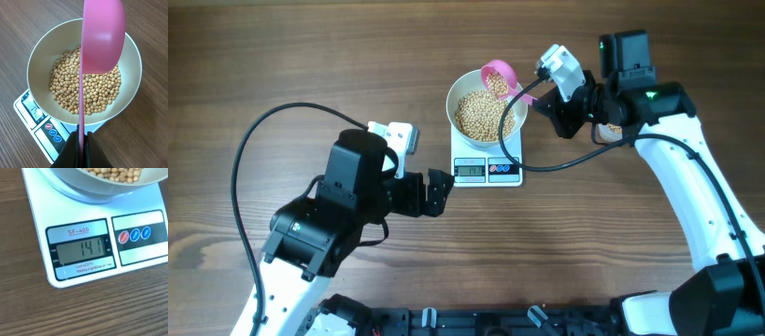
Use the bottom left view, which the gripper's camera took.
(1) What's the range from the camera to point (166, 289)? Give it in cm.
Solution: Approximately 35.8 centimeters
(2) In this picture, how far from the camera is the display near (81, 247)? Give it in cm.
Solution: Approximately 32.0 centimeters
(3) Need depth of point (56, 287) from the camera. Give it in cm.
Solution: Approximately 30.9 centimeters
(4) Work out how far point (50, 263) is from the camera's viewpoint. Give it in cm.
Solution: Approximately 30.8 centimeters
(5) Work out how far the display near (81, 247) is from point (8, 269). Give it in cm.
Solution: Approximately 7.5 centimeters
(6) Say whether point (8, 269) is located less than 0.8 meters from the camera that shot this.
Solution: Yes
